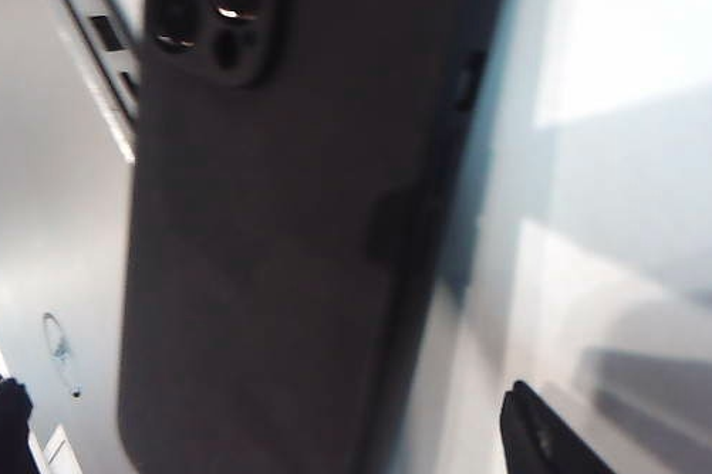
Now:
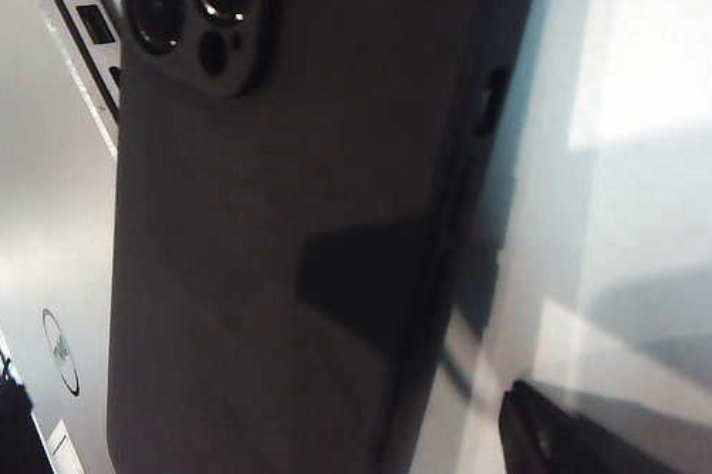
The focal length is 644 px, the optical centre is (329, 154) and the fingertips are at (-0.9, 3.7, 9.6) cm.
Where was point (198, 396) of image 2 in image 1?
[208, 367]
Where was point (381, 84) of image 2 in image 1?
[377, 70]
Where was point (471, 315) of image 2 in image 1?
[454, 280]
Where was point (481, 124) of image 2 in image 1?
[461, 100]
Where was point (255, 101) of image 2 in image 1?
[264, 90]
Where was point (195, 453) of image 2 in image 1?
[205, 422]
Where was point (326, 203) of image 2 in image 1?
[328, 177]
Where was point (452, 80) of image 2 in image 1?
[437, 62]
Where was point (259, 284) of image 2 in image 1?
[266, 255]
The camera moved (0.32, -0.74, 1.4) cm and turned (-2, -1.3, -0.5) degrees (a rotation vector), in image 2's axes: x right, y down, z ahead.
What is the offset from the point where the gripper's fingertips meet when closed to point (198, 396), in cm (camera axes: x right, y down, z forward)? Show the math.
Same point in image 1: (208, 367)
Lens distortion: small
Without the rotation = (208, 367) rotated by (2, 1.3, 0.5) degrees = (223, 341)
Shift in y = 341 - 396 = -55 px
Pixels from centre = 341 - 154 = 187 px
Depth = (focal length · move down - pixels from centre · move ahead) / shift = (644 · (-0.74) - 187 · 1.4) / (-55) = (-476.56 - 261.8) / (-55) = -738.36 / (-55) = 13.4 cm
Right of the camera = (x - centre x) · depth / focal length = (198 - 329) · 13.4 / 644 = -2.7 cm
Down from the camera = (y - centre y) · depth / focal length = (396 - 154) · 13.4 / 644 = 5.0 cm
Offset = (right, down, depth) - fingertips = (-2.7, 5.0, 13.4) - (-0.9, 3.7, 9.6) = (-1.8, 1.3, 3.8) cm
If I closed now, would that point be between the fingertips? no
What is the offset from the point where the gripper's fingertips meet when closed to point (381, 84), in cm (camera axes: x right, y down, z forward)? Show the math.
Same point in image 1: (377, 70)
Lens distortion: small
Without the rotation = (377, 70) rotated by (2, 1.3, 0.5) degrees = (393, 47)
Shift in y = 47 - 84 = -37 px
Pixels from centre = 47 - 154 = -107 px
Depth = (focal length · move down - pixels from centre · move ahead) / shift = (644 · (-0.74) - (-107) · 1.4) / (-37) = (-476.56 - (-149.8)) / (-37) = -326.76 / (-37) = 8.8 cm
Right of the camera = (x - centre x) · depth / focal length = (381 - 329) · 8.8 / 644 = 0.7 cm
Down from the camera = (y - centre y) · depth / focal length = (84 - 154) · 8.8 / 644 = -1.0 cm
Offset = (right, down, depth) - fingertips = (0.7, -1.0, 8.8) - (-0.9, 3.7, 9.6) = (1.6, -4.7, -0.8) cm
If I closed now, would that point be between the fingertips? no
